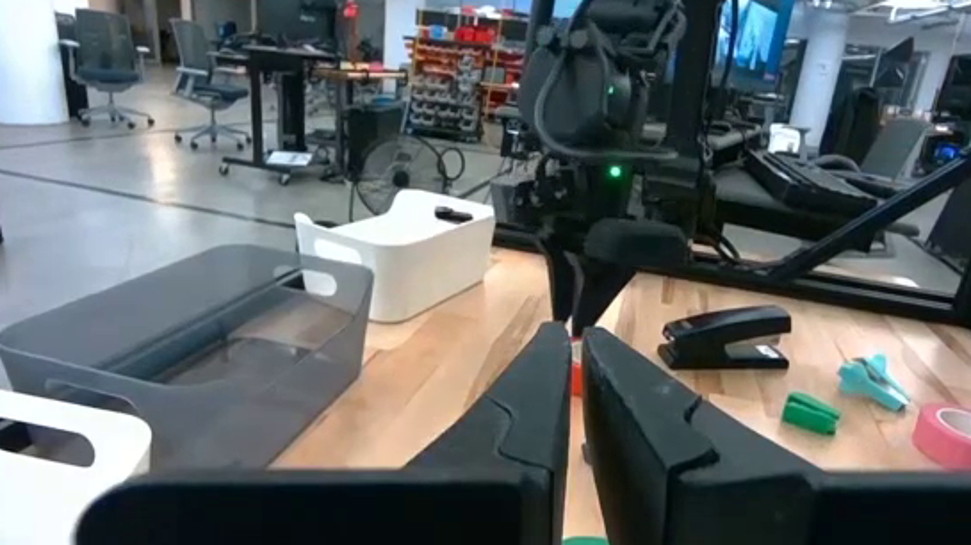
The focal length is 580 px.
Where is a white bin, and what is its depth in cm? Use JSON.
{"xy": [424, 253], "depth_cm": 58.3}
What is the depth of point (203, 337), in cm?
46.2
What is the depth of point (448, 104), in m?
4.372
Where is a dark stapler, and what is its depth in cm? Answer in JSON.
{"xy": [722, 339], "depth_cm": 52.9}
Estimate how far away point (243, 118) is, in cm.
490.5
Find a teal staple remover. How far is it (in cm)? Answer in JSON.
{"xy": [864, 378], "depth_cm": 51.9}
